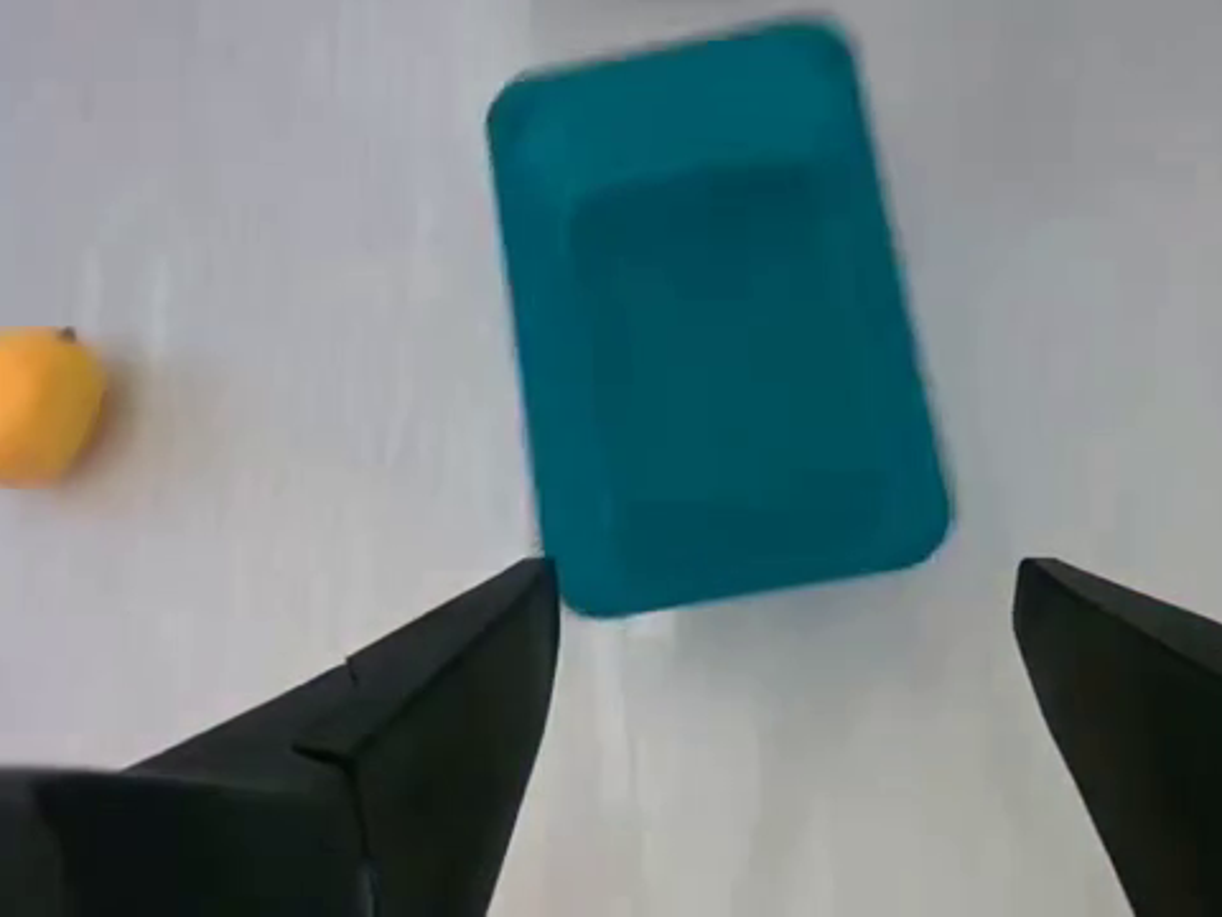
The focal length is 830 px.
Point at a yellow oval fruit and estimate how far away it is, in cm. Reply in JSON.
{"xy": [14, 396], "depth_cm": 30.1}
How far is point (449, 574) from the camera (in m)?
0.324
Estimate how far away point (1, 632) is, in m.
0.334
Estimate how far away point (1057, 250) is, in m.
0.323
